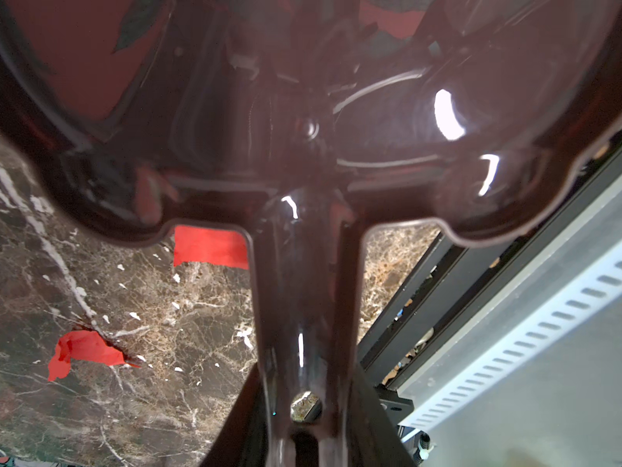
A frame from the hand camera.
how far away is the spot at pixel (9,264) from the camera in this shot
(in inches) 6.4
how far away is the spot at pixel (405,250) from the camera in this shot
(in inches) 6.0
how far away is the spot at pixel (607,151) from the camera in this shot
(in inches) 4.7
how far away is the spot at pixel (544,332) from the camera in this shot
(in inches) 7.4
